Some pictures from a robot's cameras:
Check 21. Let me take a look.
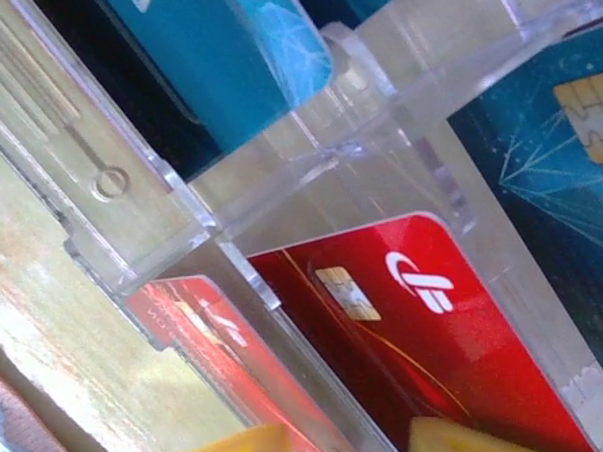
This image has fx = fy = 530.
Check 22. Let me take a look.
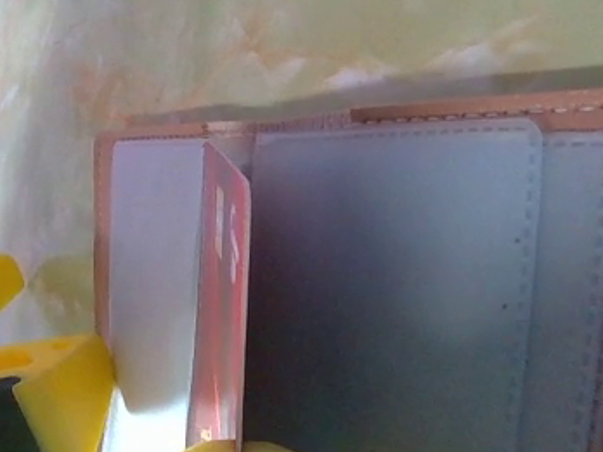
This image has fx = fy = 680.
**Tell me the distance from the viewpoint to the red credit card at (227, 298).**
0.118 meters

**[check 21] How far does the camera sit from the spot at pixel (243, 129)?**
0.073 meters

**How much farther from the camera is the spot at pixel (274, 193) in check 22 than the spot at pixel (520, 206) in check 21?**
0.047 meters

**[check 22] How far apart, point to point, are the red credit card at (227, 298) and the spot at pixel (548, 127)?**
0.059 meters

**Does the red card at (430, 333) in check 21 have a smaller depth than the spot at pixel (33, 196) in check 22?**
yes

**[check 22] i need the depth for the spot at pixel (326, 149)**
0.115 meters

